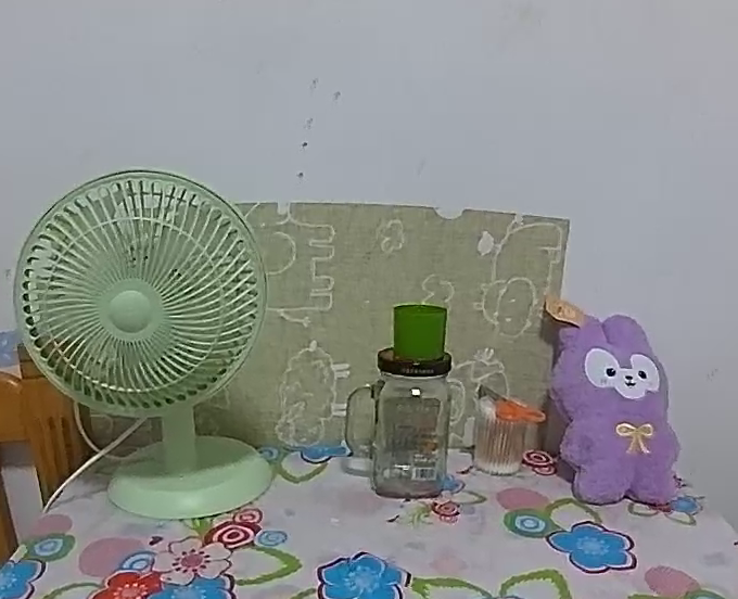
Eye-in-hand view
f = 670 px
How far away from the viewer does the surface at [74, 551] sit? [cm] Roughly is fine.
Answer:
52cm
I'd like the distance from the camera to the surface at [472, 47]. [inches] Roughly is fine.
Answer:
28in
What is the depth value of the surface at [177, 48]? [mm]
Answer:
700mm
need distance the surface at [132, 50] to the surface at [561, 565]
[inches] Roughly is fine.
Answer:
27in
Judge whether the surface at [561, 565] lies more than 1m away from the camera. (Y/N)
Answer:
N
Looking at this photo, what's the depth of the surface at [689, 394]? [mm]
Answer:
786mm
